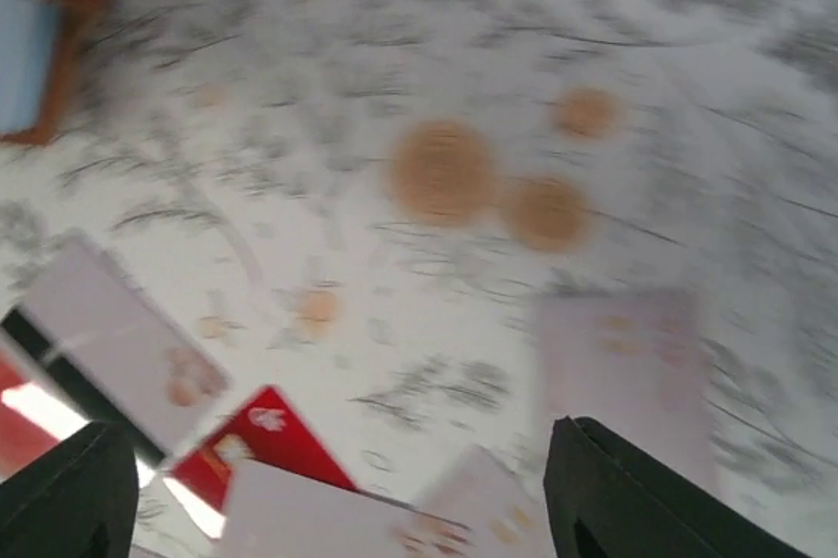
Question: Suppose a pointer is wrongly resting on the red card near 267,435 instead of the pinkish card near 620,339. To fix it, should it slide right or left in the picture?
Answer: right

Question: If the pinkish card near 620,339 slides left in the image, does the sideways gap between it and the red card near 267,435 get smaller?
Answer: yes

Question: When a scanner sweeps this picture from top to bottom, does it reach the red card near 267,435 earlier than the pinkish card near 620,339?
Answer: no

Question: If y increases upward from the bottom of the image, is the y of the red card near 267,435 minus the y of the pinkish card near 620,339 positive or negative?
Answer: negative

